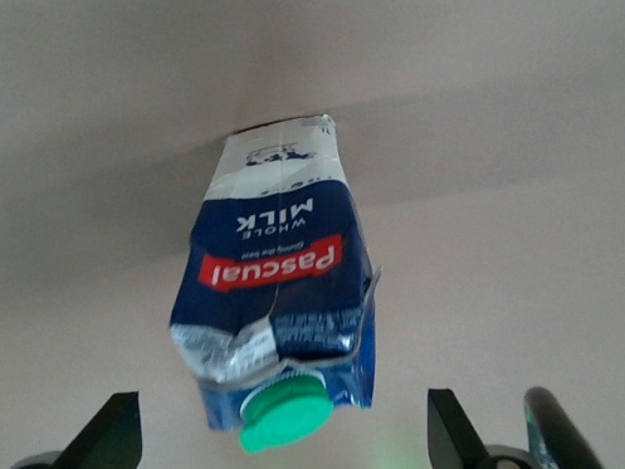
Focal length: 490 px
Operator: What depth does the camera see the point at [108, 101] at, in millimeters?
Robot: 314 mm
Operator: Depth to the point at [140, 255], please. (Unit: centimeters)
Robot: 38.6 cm
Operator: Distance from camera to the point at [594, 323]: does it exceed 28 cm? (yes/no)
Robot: Yes
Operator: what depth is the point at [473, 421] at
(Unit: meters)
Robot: 0.519 m
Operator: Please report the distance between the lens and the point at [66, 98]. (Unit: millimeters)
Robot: 313 mm
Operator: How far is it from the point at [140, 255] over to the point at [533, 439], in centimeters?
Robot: 32.1 cm
